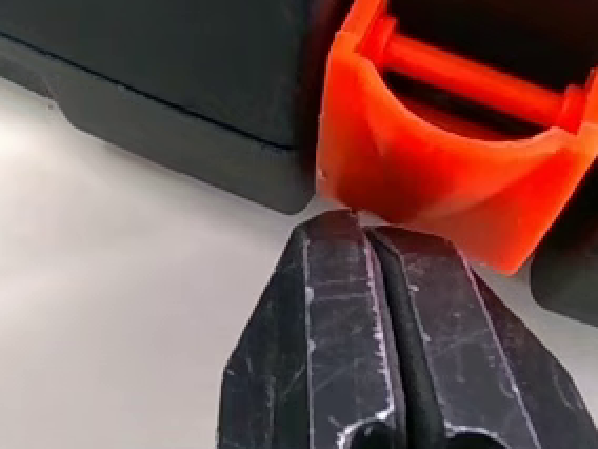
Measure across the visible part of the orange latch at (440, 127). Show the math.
Physical size ≈ 2.5 cm
Edges: (322, 84), (584, 179)
Size in the image = √((584 - 322)² + (179 - 84)²) = 279 px
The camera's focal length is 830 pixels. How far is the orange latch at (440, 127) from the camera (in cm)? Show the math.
Distance = focal length × physical size / size in the image = 830 × 2.5 / 279 = 7.4 cm
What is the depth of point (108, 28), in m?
0.086
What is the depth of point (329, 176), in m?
0.090
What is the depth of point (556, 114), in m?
0.075
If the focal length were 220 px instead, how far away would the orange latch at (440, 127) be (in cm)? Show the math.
Distance = focal length × physical size / size in the image = 220 × 2.5 / 279 = 2.0 cm
